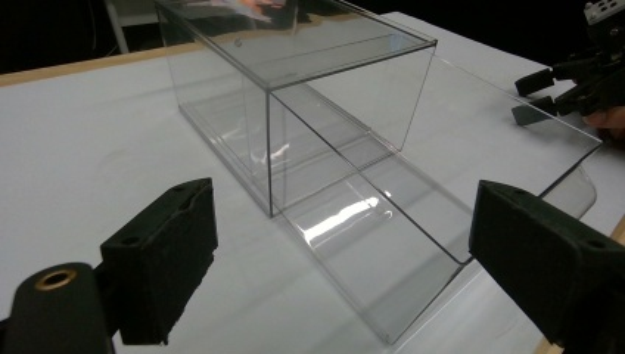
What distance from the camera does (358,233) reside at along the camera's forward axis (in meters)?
0.246

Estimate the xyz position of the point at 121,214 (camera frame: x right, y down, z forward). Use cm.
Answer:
(-14.5, 2.8, 24.2)

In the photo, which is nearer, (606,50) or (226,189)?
(226,189)

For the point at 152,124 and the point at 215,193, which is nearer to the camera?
the point at 215,193

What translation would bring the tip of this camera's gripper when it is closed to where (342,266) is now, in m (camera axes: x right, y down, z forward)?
(0.011, 0.055, 0.111)

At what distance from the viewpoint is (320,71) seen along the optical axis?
197 mm

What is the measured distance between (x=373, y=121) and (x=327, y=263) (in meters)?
0.156

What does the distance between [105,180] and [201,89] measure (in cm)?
11.0

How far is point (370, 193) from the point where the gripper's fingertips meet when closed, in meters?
0.170

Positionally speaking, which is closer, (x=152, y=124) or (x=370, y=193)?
(x=370, y=193)

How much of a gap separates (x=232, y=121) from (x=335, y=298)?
14.5cm

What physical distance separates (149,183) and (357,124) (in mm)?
201

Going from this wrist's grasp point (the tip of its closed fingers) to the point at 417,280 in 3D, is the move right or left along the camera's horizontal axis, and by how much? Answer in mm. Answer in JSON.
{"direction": "right", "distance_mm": 63}

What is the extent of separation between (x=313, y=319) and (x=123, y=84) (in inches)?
13.87

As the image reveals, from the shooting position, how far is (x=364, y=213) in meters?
0.262

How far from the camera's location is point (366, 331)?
193 millimetres

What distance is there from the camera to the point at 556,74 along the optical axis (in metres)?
0.400

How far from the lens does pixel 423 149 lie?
32.4 cm

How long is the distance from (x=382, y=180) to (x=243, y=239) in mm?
135

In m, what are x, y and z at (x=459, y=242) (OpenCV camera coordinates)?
(0.114, 0.051, 0.248)

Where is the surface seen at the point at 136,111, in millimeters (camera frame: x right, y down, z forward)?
(-189, -71, 341)

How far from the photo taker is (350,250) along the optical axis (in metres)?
0.235

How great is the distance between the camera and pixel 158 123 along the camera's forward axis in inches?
12.94

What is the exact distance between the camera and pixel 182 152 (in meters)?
0.299

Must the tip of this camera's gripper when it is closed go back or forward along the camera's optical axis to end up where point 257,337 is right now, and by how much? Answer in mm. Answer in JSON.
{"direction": "forward", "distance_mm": 73}

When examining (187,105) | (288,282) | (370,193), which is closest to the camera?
(288,282)

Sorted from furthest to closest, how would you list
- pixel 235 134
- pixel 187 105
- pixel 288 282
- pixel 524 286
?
pixel 187 105, pixel 235 134, pixel 288 282, pixel 524 286
